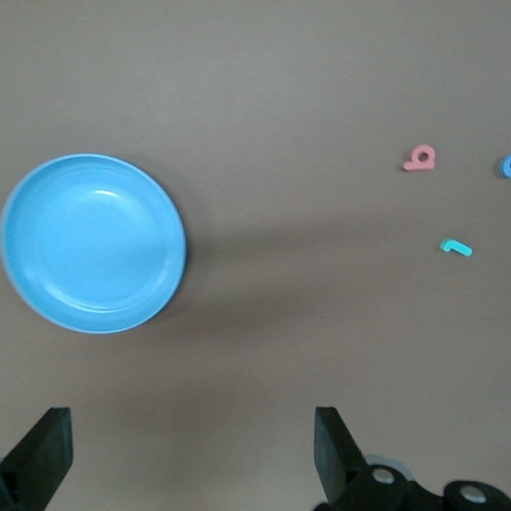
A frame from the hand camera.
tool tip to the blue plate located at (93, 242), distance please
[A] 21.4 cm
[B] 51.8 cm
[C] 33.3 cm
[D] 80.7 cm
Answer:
[C] 33.3 cm
